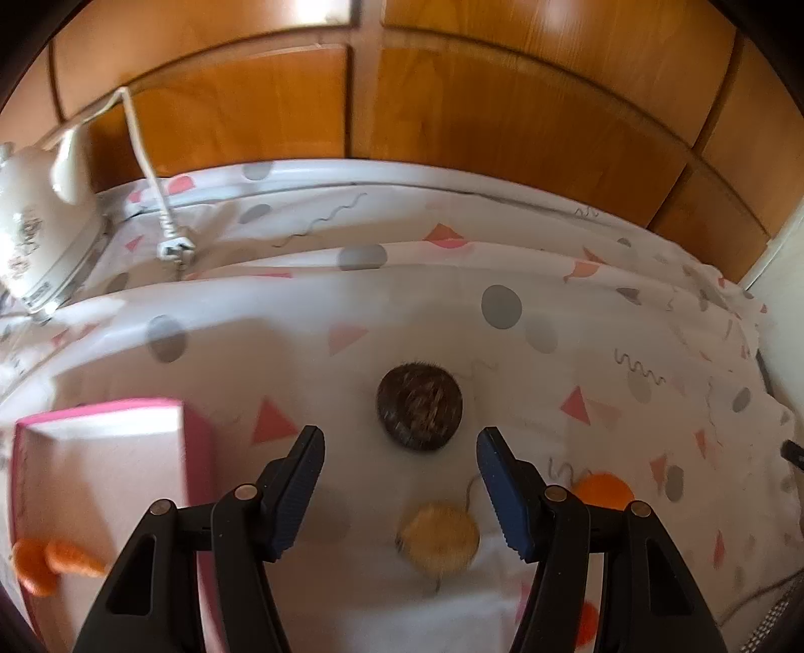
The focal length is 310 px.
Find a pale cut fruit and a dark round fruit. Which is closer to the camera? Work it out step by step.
Pale cut fruit: at (438, 544), depth ≈ 11.0 cm
Dark round fruit: at (420, 406), depth ≈ 14.2 cm
Comparison: 11.0 < 14.2
Answer: pale cut fruit
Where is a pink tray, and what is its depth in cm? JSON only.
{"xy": [194, 452], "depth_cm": 11.2}
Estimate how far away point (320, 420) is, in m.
0.153
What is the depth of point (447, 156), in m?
0.252
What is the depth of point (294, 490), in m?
0.077
